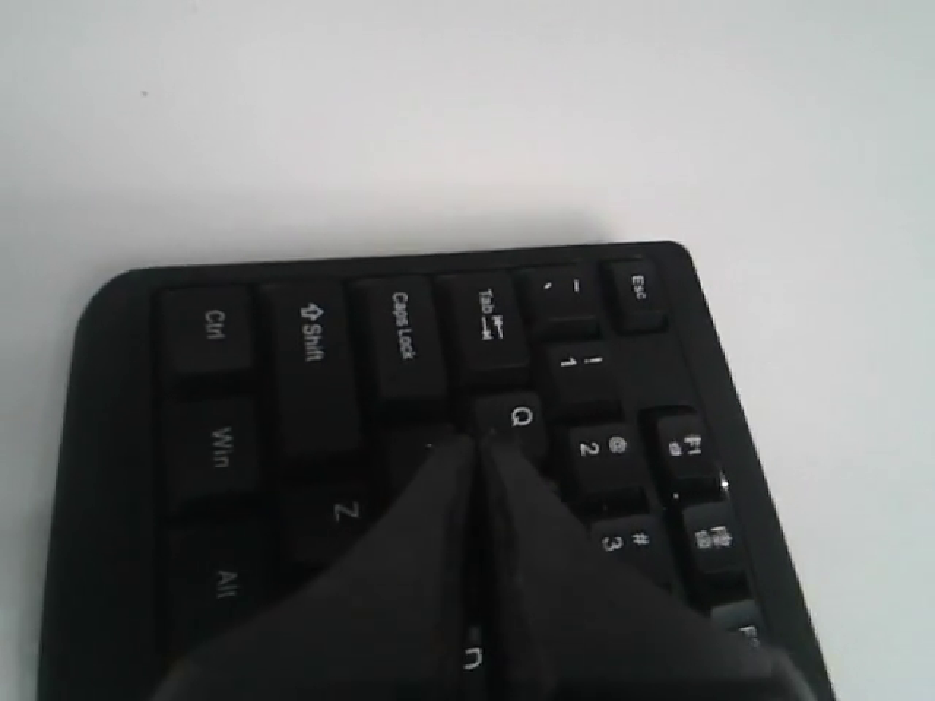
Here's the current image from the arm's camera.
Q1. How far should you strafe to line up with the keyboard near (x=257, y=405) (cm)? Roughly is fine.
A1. About 4 centimetres to the left, I think.

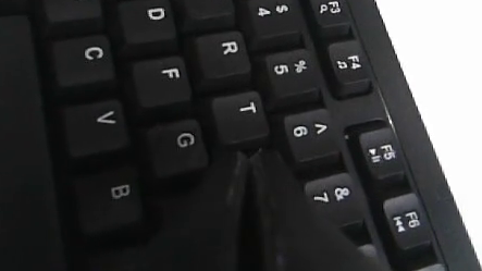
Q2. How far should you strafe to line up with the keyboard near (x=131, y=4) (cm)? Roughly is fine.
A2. About 3 centimetres to the left, I think.

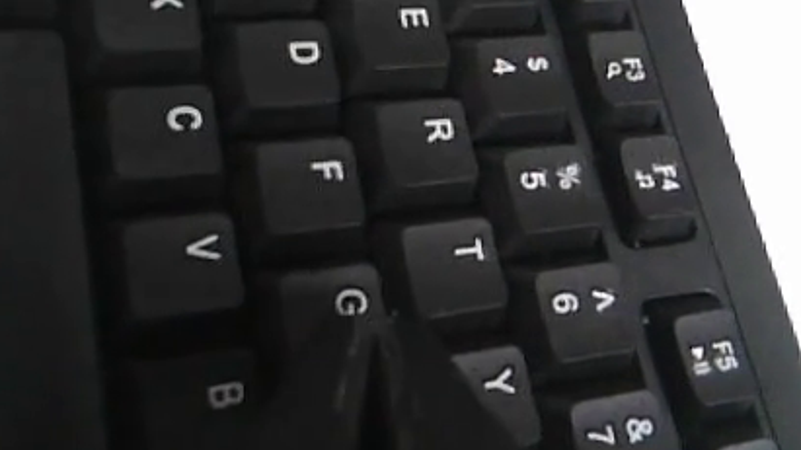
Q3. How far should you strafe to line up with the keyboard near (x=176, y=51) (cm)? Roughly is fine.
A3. About 3 centimetres to the left, I think.

